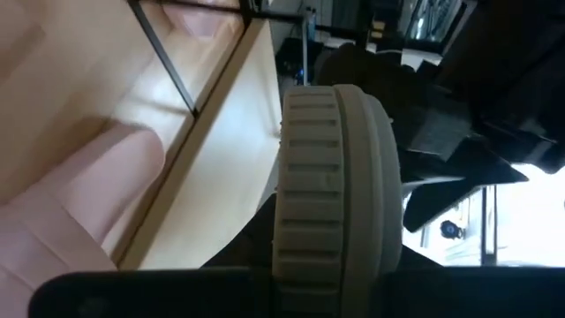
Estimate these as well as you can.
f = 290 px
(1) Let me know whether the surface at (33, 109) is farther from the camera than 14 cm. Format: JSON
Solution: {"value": true}
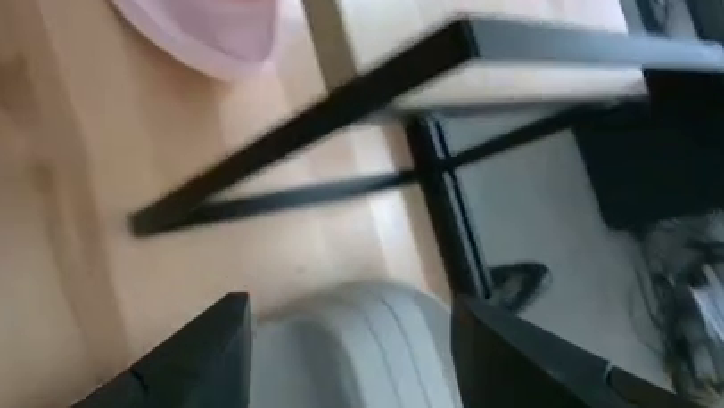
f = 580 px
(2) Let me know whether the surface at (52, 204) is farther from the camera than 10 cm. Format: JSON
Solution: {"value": true}
